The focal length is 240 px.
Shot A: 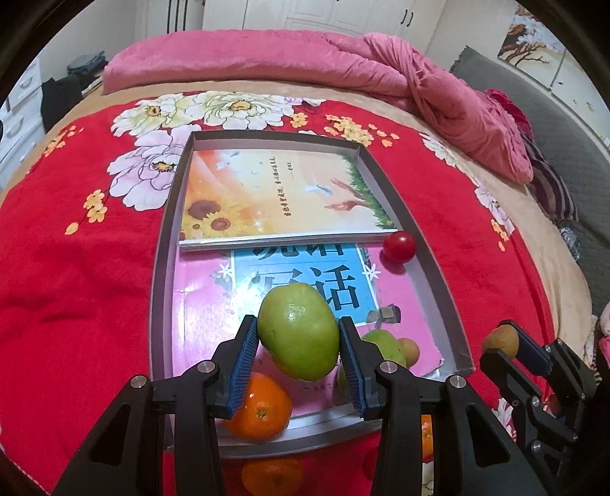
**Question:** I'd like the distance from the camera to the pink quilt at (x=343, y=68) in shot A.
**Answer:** about 0.480 m

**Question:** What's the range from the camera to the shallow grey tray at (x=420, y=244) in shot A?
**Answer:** about 0.211 m

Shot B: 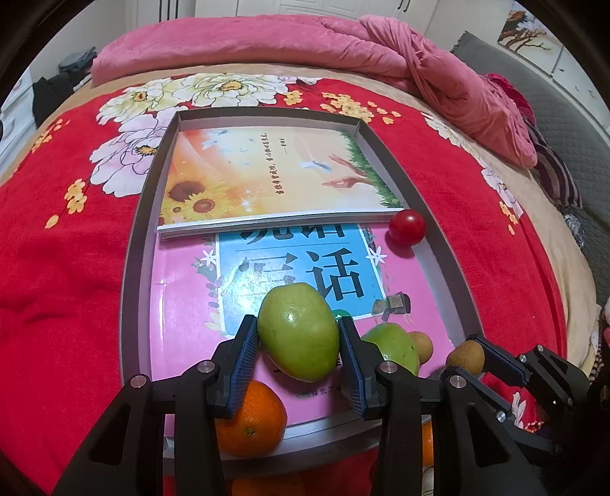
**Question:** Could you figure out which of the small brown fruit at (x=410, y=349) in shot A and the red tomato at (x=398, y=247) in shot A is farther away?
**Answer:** the red tomato

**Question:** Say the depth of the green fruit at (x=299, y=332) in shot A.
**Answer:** about 0.101 m

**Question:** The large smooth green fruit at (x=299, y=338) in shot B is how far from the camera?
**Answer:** about 0.103 m

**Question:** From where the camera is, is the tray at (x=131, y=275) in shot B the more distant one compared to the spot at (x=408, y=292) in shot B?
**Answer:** no

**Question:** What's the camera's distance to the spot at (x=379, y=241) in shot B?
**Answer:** about 0.190 m

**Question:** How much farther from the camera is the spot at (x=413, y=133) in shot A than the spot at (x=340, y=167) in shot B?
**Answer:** 0.182 m

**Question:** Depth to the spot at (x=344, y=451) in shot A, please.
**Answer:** about 0.125 m

